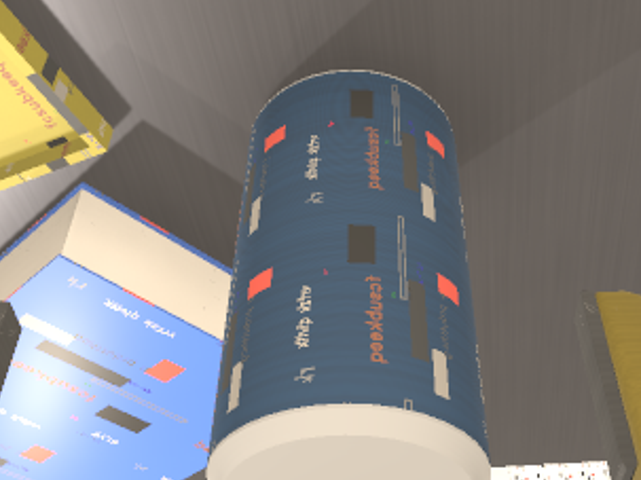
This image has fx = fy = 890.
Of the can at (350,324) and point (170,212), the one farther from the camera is point (170,212).
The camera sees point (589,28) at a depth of 25.3cm.
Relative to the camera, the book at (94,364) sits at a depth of 33.0cm.
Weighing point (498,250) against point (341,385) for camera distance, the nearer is point (341,385).
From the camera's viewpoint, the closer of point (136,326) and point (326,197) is point (326,197).
